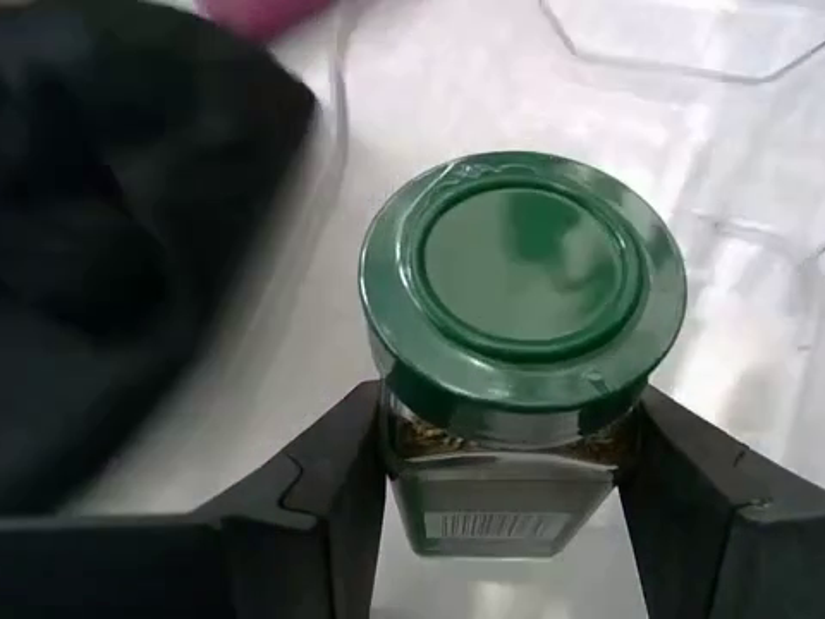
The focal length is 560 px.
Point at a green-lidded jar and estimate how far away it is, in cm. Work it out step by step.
Position in the image: (521, 267)
Opposite edges: (373, 354), (664, 354)
Span in pixels = 664 - 373 = 291 px
True span ≈ 3.6 cm
Depth = focal length · true span / span in pixels = 560 · 3.6 / 291 = 6.9 cm
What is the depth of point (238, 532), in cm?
4.1
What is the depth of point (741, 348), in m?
0.21
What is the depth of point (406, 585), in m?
0.22
